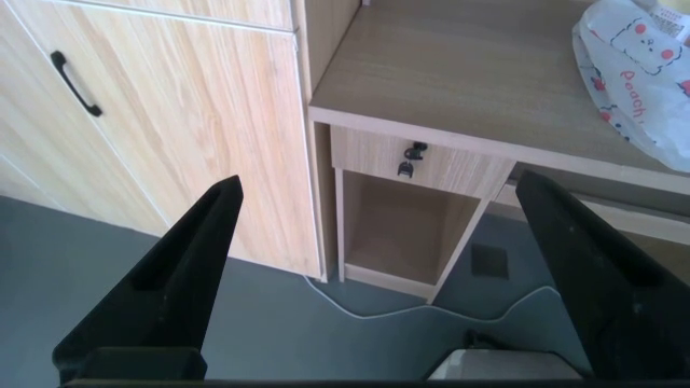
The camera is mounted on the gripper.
The surface at <382, 196> sits 1.184m from the camera.
The picture puts the surface at <334, 263> at a depth of 1.150m.
Of the surface at <550, 347> and the surface at <114, 240>, the one sitting further away is the surface at <114, 240>.
The 3D distance between the surface at <610, 105> and the surface at <550, 347> comes to 0.827m.
The camera sees the surface at <511, 340> at a depth of 1.050m.
